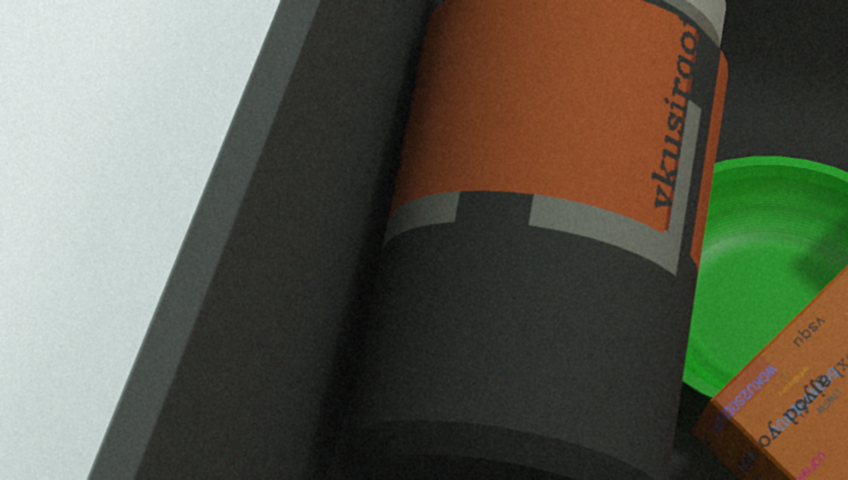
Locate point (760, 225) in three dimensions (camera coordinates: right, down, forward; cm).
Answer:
(9.1, -0.4, 65.8)

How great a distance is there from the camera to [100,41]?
708 mm

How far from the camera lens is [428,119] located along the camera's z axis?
0.579m

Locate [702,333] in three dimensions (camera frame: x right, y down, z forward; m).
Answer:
(0.073, 0.025, 0.637)

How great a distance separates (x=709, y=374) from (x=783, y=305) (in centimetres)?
3.2

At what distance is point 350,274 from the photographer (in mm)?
587

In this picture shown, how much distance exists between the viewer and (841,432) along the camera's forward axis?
0.556 m

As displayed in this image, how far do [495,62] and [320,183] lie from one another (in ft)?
0.220

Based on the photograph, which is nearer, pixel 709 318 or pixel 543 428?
pixel 543 428

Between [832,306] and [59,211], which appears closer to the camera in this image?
[832,306]

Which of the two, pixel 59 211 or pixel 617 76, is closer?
pixel 617 76

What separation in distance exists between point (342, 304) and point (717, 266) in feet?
0.391

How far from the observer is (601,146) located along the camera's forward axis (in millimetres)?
560

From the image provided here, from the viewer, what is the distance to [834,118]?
2.264ft

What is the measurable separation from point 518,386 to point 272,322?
0.212 feet

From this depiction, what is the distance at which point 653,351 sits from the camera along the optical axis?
1.825ft

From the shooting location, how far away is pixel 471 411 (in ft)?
1.765

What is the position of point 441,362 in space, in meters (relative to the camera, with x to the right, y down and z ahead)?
(0.004, 0.028, 0.545)

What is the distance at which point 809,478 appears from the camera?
1.814 feet

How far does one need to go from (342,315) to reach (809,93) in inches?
7.07

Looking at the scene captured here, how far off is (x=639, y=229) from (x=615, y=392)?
0.130 feet
